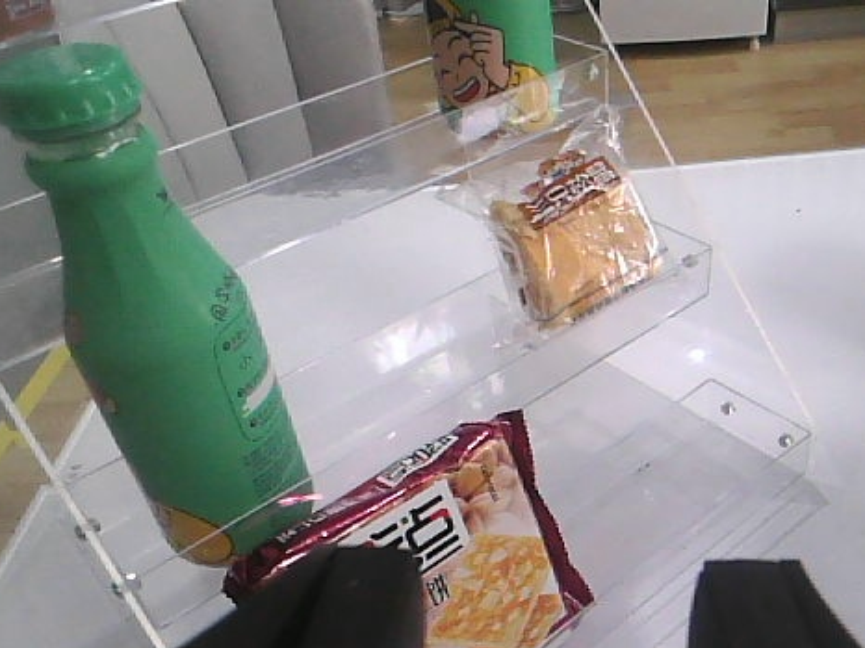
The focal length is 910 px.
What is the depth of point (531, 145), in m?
0.49
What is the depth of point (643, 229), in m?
0.49
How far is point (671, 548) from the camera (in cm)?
51.4
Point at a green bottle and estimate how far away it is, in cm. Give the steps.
Location: (162, 329)
Edge pixels: (25, 54), (266, 538)
Span in the image = √((266 - 25)² + (538 - 54)²) = 541 px
Physical span ≈ 19.4 cm
Distance from the camera = focal length · physical span / span in the image = 910 · 19.4 / 541 = 32.6 cm
